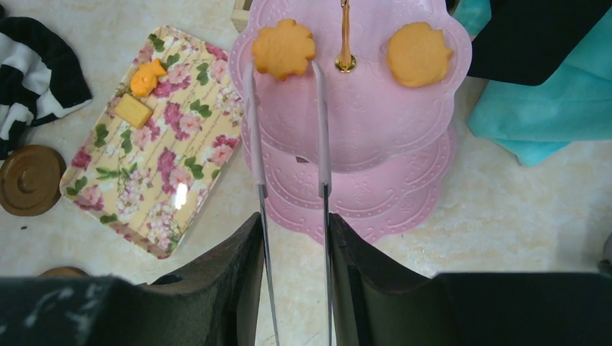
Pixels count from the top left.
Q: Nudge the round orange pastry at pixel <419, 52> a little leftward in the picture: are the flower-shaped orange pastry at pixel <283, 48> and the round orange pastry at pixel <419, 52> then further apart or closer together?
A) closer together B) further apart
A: A
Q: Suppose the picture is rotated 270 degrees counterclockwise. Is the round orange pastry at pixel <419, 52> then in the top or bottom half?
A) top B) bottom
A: B
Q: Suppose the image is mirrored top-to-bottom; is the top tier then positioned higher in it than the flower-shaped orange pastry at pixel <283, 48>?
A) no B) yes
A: B
